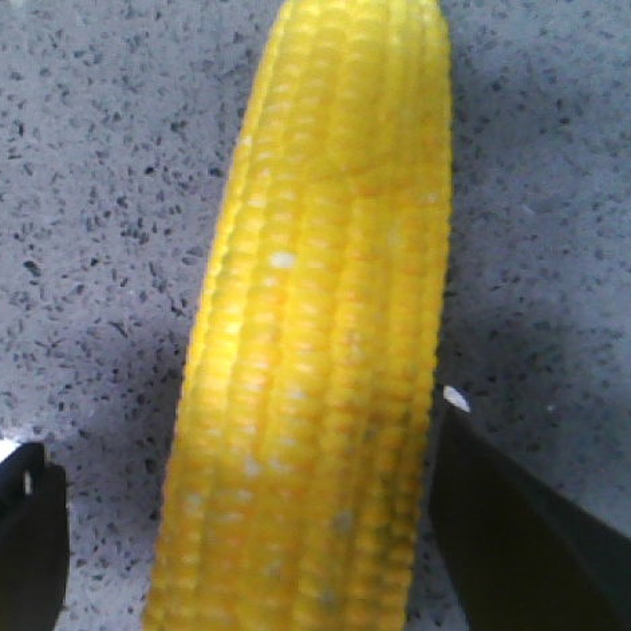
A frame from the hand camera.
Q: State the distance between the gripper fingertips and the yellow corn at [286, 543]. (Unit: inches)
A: ~0.4 in
